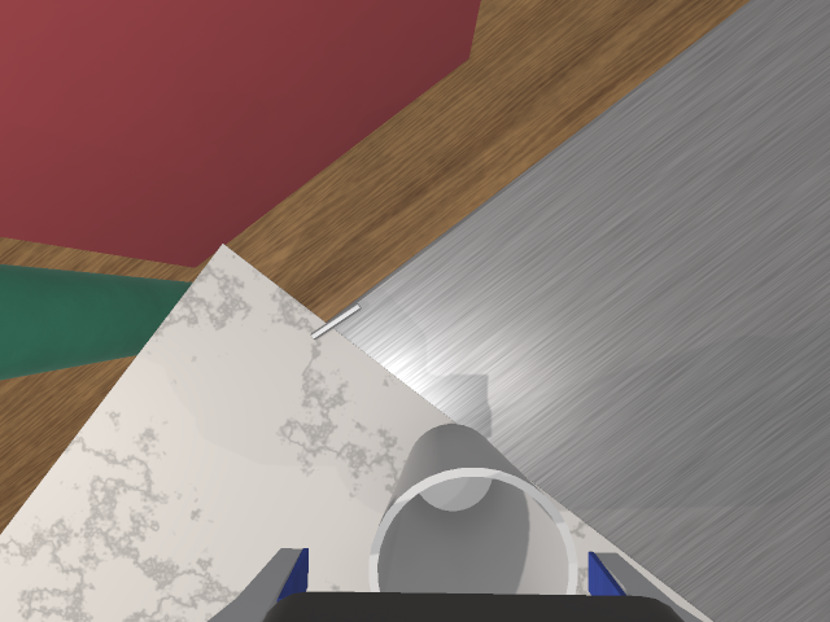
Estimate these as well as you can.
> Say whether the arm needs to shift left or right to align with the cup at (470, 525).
Right.
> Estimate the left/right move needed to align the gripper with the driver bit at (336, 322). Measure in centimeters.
5.3 centimeters to the left.
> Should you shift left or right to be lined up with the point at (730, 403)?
Right.
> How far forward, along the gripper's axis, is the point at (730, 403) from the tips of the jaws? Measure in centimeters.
12.3 centimeters.
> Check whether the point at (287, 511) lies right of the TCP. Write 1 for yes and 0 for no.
0
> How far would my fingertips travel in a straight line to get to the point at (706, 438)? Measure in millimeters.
192 millimeters.
